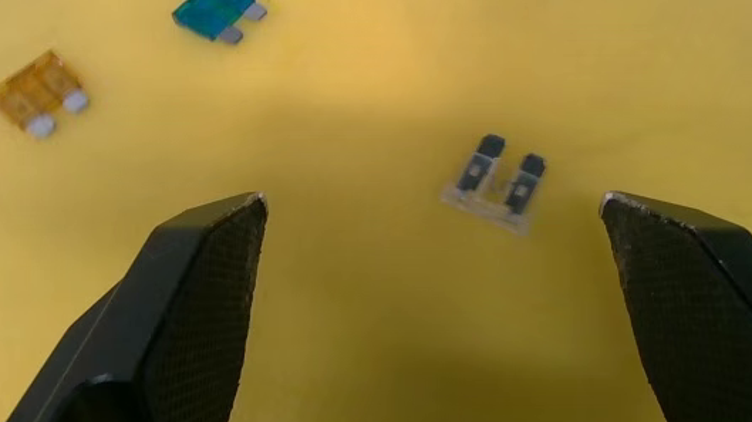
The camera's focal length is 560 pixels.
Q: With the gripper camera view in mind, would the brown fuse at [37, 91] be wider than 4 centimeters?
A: No.
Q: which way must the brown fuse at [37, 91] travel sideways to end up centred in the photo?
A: right
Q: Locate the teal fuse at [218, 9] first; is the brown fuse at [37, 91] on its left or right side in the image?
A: left
